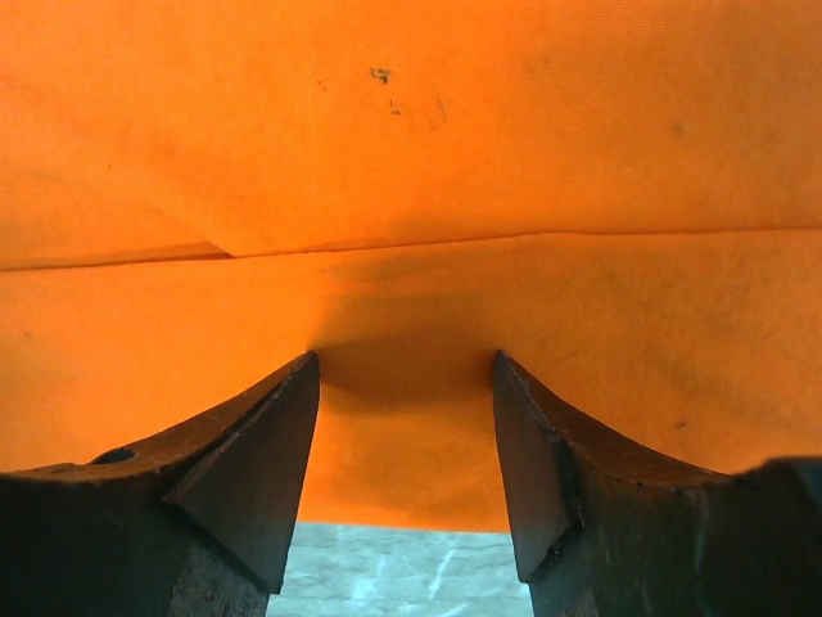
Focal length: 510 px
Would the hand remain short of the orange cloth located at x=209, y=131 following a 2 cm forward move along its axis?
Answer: yes
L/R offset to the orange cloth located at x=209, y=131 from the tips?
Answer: left: 2.0 in
